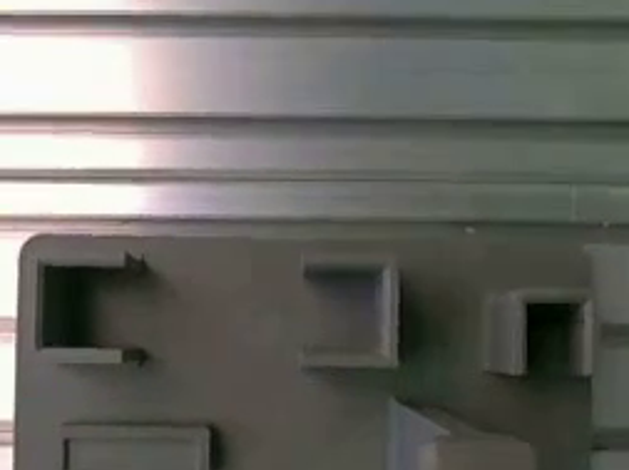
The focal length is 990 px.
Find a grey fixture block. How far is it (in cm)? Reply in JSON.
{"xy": [105, 451], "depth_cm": 36.3}
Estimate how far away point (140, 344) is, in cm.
37.4
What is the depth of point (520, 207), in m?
0.382
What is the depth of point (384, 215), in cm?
38.2
